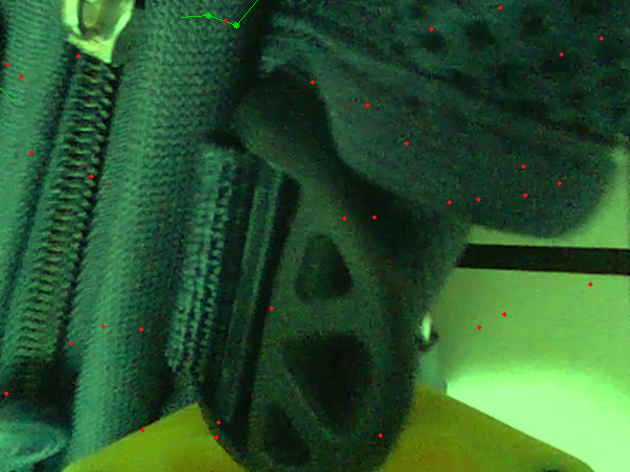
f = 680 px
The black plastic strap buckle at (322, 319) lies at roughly 6 cm from the camera.
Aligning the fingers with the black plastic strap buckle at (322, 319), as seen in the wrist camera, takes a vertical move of 3 cm up.
